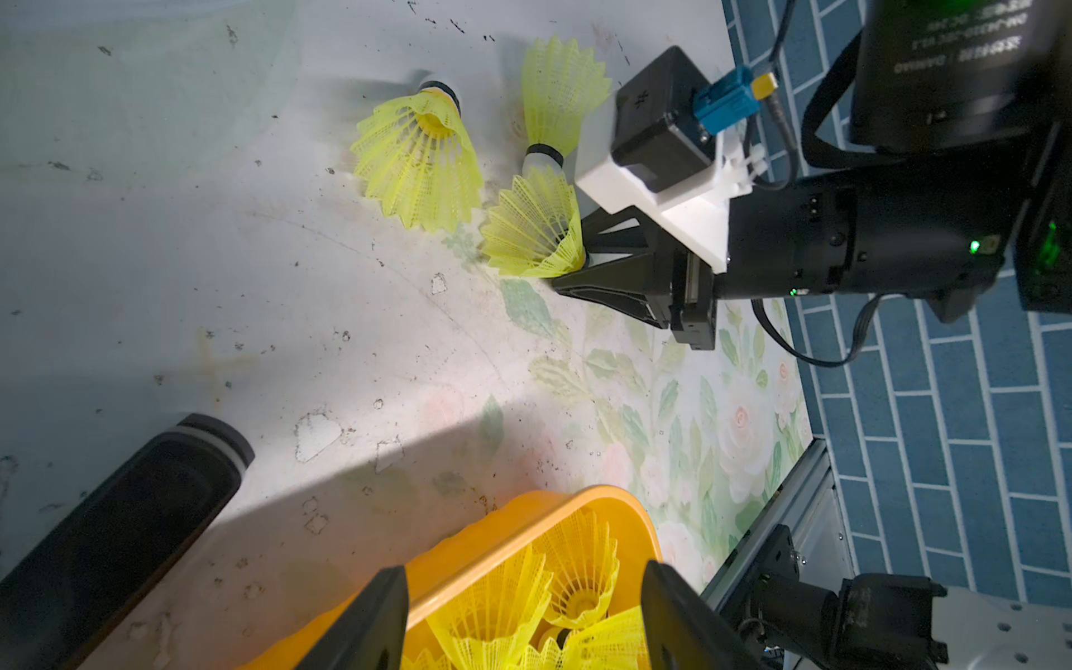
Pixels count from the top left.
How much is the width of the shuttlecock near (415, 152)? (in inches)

2.2 in

